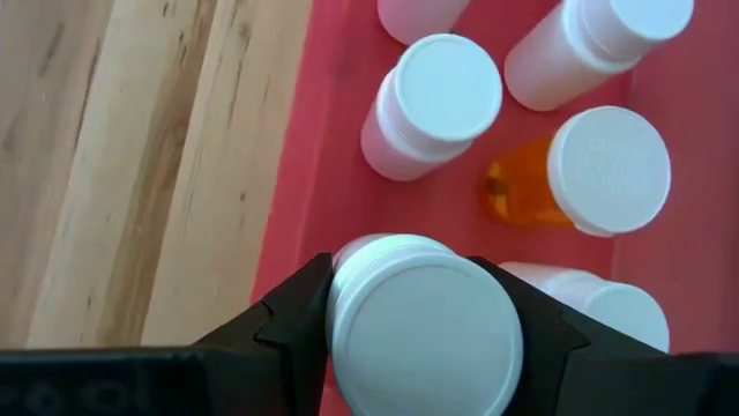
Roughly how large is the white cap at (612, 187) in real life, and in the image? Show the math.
Physical size ≈ 4.5 cm
Edges: (593, 108), (624, 232)
Apparent size = √((624 − 593)² + (232 − 108)²) = 128 px
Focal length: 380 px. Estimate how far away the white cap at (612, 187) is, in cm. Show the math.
Depth = focal length × physical size ÷ apparent size = 380 × 4.5 ÷ 128 = 13.4 cm
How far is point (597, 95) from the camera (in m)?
0.209
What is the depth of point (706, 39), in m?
0.217
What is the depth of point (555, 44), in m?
0.157
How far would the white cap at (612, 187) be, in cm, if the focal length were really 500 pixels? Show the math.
Depth = focal length × physical size ÷ apparent size = 500 × 4.5 ÷ 128 = 17.6 cm
